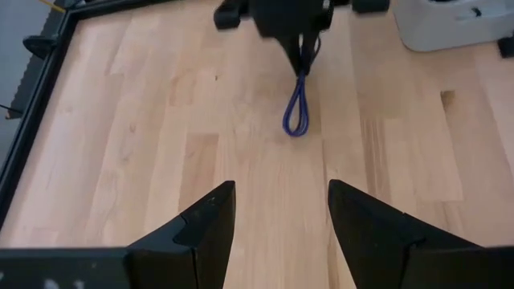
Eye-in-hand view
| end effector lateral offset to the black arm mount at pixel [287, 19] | right 1.4 centimetres |
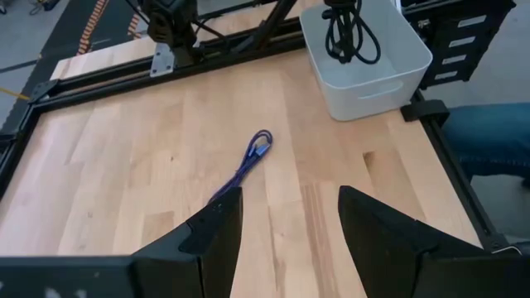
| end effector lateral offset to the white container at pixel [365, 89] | right 11.6 centimetres |
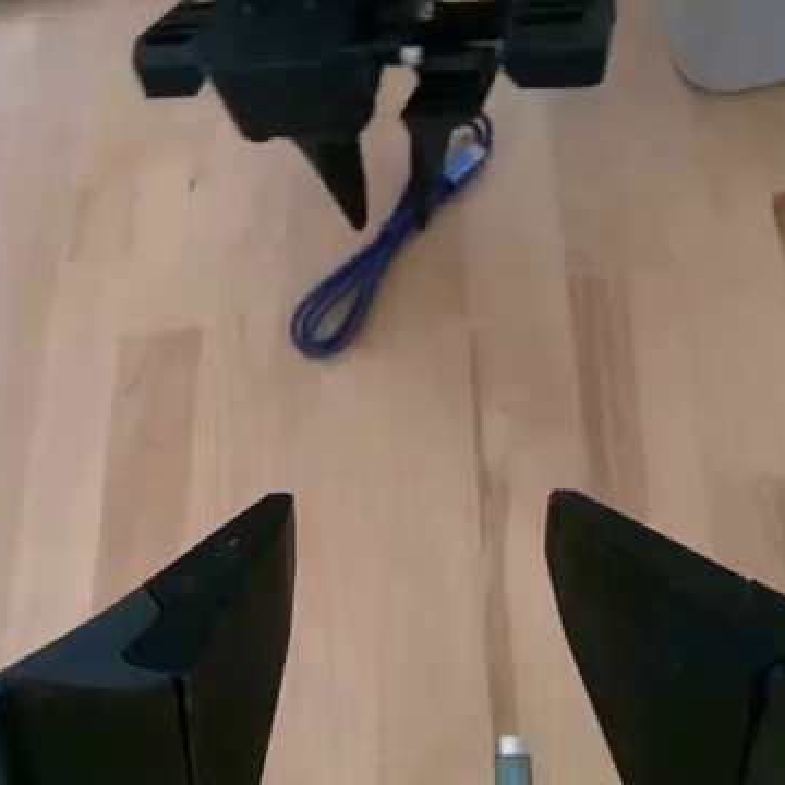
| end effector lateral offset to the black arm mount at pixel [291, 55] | left 3.1 centimetres |
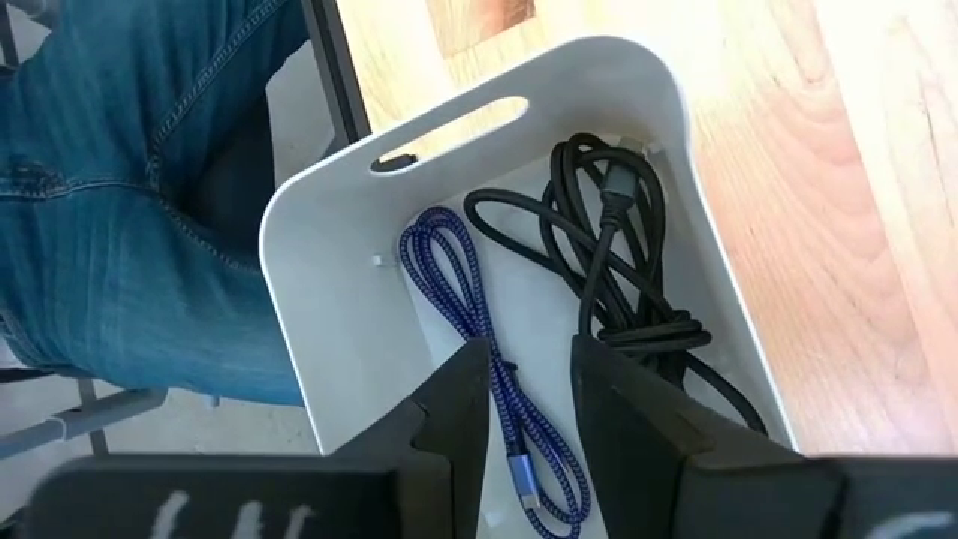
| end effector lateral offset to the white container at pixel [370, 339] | left 5.5 centimetres |
